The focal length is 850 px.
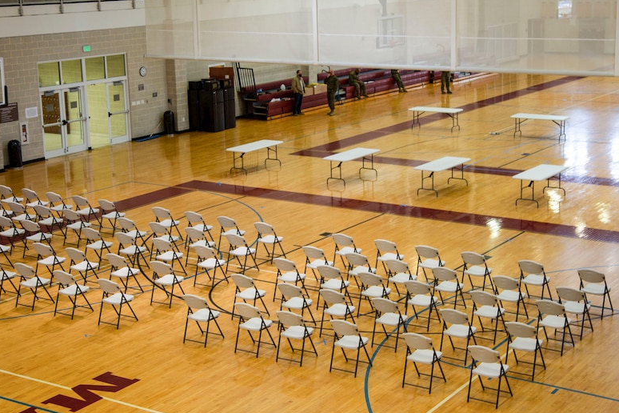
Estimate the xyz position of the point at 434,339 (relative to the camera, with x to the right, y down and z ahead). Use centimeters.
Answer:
(174, 185, 1174)

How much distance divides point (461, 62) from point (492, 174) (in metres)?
7.08

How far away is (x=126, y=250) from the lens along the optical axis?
15.1 m

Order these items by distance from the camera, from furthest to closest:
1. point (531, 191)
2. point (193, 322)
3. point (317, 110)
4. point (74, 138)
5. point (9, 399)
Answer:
point (317, 110)
point (74, 138)
point (531, 191)
point (193, 322)
point (9, 399)

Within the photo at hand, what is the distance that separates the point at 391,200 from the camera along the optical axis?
18984 millimetres

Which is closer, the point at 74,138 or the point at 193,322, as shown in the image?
the point at 193,322

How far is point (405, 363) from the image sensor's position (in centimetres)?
1030

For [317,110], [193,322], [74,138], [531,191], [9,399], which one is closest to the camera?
[9,399]

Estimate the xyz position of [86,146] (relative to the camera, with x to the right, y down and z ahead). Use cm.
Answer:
(-683, -183, 2594)

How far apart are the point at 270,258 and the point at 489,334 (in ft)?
16.5

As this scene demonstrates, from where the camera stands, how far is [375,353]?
37.4 feet

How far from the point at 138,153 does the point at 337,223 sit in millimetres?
10005

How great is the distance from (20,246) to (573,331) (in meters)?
10.8

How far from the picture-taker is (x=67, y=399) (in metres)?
10.5

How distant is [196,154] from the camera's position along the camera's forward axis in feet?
81.6

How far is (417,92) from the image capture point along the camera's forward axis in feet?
117

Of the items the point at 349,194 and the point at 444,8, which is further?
the point at 349,194

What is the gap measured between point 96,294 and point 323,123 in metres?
15.9

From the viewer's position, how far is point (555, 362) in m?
10.9

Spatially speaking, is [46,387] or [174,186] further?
[174,186]

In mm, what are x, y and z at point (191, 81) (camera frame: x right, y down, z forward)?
(-3946, -4187, 28297)

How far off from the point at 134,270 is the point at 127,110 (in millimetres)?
13766

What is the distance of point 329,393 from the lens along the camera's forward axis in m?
10.4
